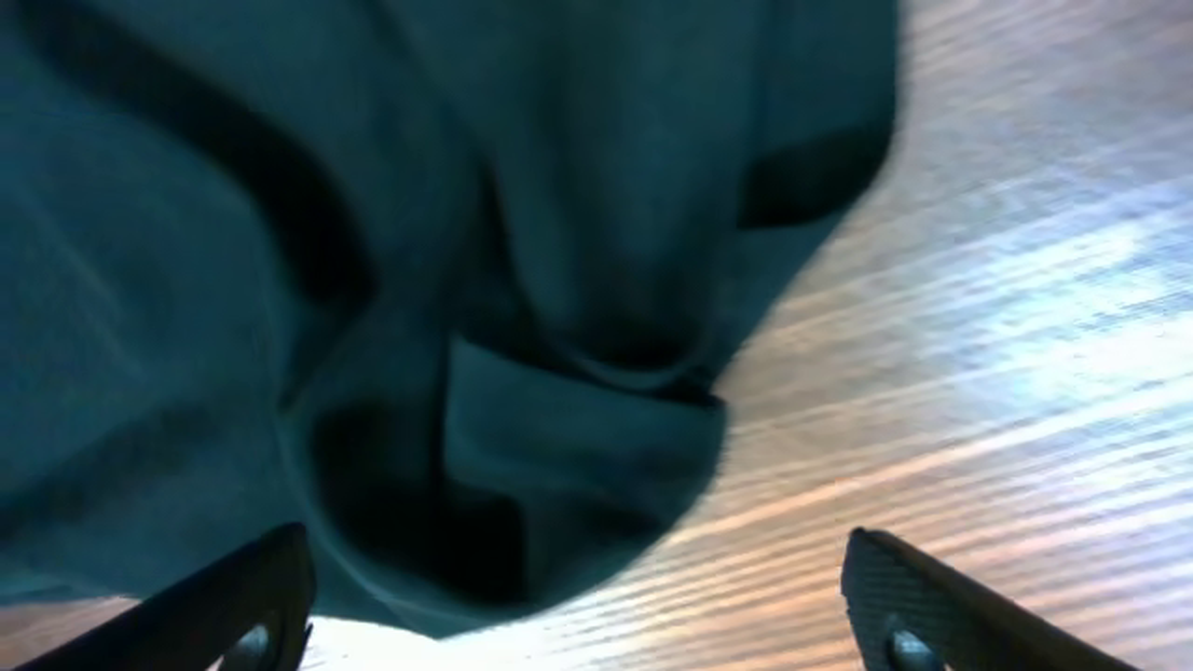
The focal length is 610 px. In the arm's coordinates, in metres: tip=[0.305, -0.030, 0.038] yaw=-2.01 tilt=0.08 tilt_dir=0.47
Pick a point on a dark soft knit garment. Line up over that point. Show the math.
Dark soft knit garment: at (412, 233)
Where the gripper would land: (603, 420)
Error right in the image ≈ -0.041 m
Error up in the image ≈ 0.039 m
Image right, in the arm's axes = (cos(yaw), sin(yaw)) = (cos(-2.01), sin(-2.01)) = (-0.425, -0.905)
Image up, in the arm's axes = (-sin(yaw), cos(yaw)) = (0.905, -0.425)
Move = error right * image right + error up * image up = -0.041 * (-0.425, -0.905) + 0.039 * (0.905, -0.425) = (0.053, 0.021) m
New position = tip + move = (0.305, -0.030) + (0.053, 0.021) = (0.358, -0.009) m
Length of the move = sqrt(0.053^2 + 0.021^2) = 0.057 m
Already lined up (within 0.02 m)? 0.057 >= 0.02, so no
